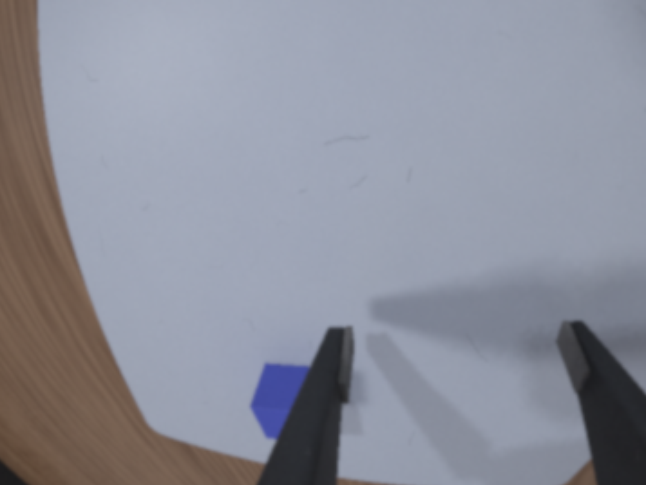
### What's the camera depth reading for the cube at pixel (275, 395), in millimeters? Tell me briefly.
138 millimetres.

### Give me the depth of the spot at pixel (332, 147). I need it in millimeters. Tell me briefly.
About 101 millimetres from the camera.

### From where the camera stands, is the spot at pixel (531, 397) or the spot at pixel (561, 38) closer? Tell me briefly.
the spot at pixel (561, 38)

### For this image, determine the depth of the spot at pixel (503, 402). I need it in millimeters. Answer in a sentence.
Its depth is about 143 millimetres.

